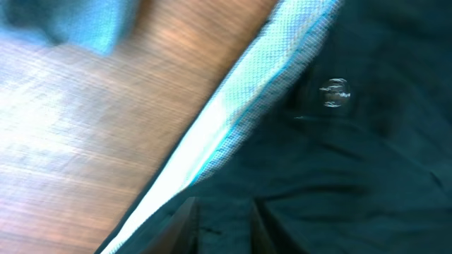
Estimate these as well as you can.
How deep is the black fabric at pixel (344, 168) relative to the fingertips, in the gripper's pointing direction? 59 millimeters.
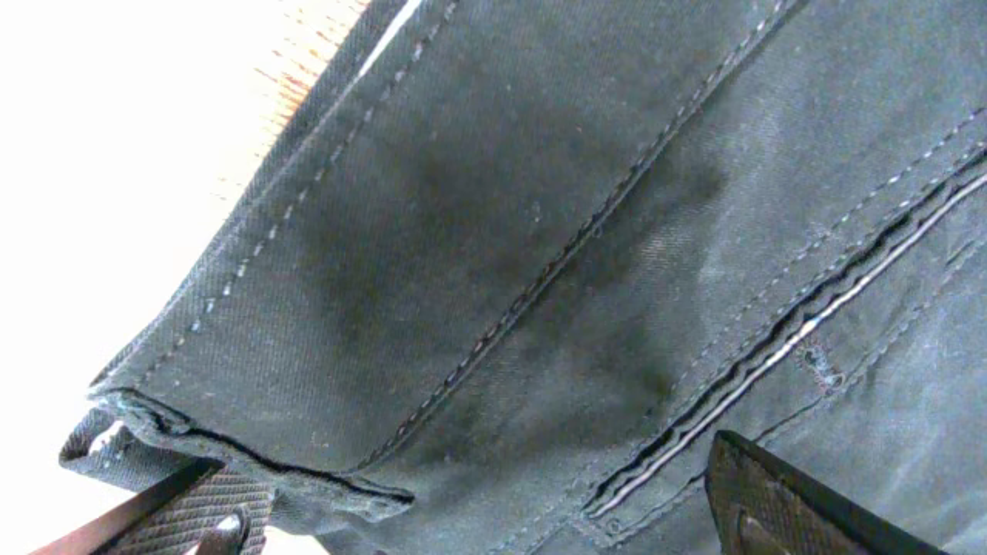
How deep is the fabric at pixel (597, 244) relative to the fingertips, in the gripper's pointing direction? 9 millimeters.
